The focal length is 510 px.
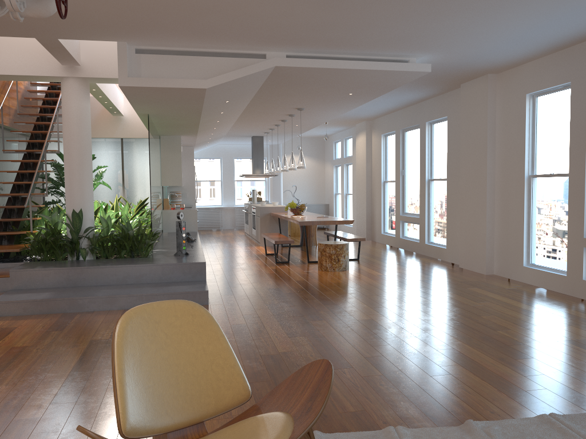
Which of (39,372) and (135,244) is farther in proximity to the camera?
(135,244)

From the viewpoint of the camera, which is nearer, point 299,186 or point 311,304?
point 311,304

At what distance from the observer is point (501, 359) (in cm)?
356

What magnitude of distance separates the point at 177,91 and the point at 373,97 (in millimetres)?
3149

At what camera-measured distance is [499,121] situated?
6761 millimetres

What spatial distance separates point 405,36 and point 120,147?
23.2 ft

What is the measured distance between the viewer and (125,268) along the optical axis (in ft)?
18.8

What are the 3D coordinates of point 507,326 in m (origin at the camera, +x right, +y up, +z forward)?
(1.85, -0.93, 4.38)

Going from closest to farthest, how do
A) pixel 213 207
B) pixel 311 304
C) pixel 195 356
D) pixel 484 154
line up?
1. pixel 195 356
2. pixel 311 304
3. pixel 484 154
4. pixel 213 207

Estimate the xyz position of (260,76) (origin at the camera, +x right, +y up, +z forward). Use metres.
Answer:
(-0.37, 1.62, 5.73)

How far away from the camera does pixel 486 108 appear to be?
6.83m

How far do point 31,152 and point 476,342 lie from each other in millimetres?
7046

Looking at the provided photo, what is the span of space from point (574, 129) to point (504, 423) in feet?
13.2

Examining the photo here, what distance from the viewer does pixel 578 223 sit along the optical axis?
5.43 m

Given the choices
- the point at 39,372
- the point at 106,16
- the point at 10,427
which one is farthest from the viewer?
the point at 106,16

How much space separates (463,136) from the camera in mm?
7414

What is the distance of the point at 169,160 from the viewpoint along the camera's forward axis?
32.6 feet

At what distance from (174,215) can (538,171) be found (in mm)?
6582

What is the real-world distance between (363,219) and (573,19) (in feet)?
24.4

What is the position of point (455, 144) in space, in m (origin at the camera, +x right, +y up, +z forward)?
(2.52, 1.17, 7.86)

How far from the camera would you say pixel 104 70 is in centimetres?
613

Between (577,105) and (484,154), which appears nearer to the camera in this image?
(577,105)

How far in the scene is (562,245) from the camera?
5.78 meters
